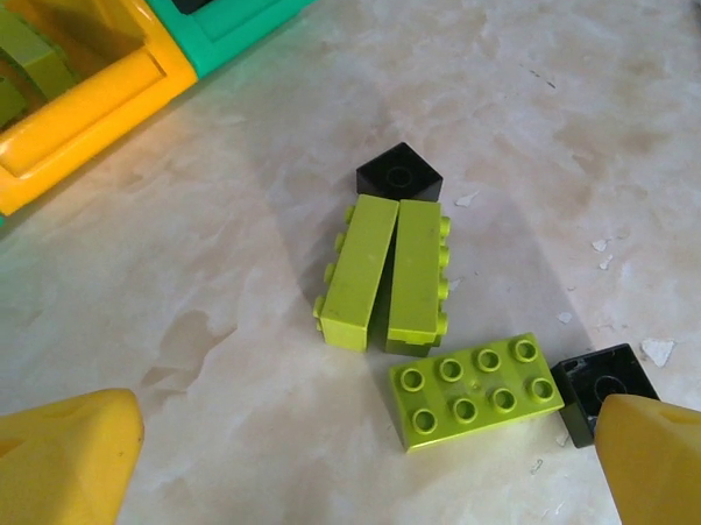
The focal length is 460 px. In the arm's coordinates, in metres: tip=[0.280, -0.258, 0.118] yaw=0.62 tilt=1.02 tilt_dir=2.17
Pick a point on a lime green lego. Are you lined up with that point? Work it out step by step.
Lime green lego: at (493, 384)
Where the gripper would land if lowered straight down: (361, 475)
Gap right in the image ~ 0.051 m
Gap up in the image ~ 0.031 m
Image right, in the arm's axes = (cos(yaw), sin(yaw)) = (cos(0.62), sin(0.62)) = (0.814, 0.581)
Image up, in the arm's axes = (-sin(yaw), cos(yaw)) = (-0.581, 0.814)
Move = gap right * image right + gap up * image up = 0.051 * (0.814, 0.581) + 0.031 * (-0.581, 0.814) = (0.024, 0.055) m
Target = tip + move = (0.280, -0.258) + (0.024, 0.055) = (0.304, -0.203) m
Distance to move = sqrt(0.024**2 + 0.055**2) = 0.060 m
Lined up (within 0.02 m)? 0.060 >= 0.02, so no
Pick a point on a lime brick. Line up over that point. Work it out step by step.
Lime brick: at (417, 321)
Where the gripper would land if lowered straight down: (361, 475)
Gap right in the image ~ 0.021 m
Gap up in the image ~ 0.052 m
Image right, in the arm's axes = (cos(yaw), sin(yaw)) = (cos(0.62), sin(0.62)) = (0.814, 0.581)
Image up, in the arm's axes = (-sin(yaw), cos(yaw)) = (-0.581, 0.814)
Move = gap right * image right + gap up * image up = 0.021 * (0.814, 0.581) + 0.052 * (-0.581, 0.814) = (-0.013, 0.055) m
Target = tip + move = (0.280, -0.258) + (-0.013, 0.055) = (0.267, -0.203) m
Distance to move = sqrt((-0.013)**2 + 0.055**2) = 0.057 m
Lined up already (within 0.02 m)? 0.057 >= 0.02, so no
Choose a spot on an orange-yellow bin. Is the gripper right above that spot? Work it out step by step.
Orange-yellow bin: at (91, 12)
Where the gripper would land if lowered straight down: (361, 475)
Gap right in the image ~ -0.160 m
Gap up in the image ~ 0.236 m
Image right, in the arm's axes = (cos(yaw), sin(yaw)) = (cos(0.62), sin(0.62)) = (0.814, 0.581)
Image up, in the arm's axes = (-sin(yaw), cos(yaw)) = (-0.581, 0.814)
Move = gap right * image right + gap up * image up = -0.160 * (0.814, 0.581) + 0.236 * (-0.581, 0.814) = (-0.267, 0.099) m
Target = tip + move = (0.280, -0.258) + (-0.267, 0.099) = (0.013, -0.159) m
Distance to move = sqrt((-0.267)**2 + 0.099**2) = 0.285 m
Lined up (within 0.02 m)? 0.285 >= 0.02, so no
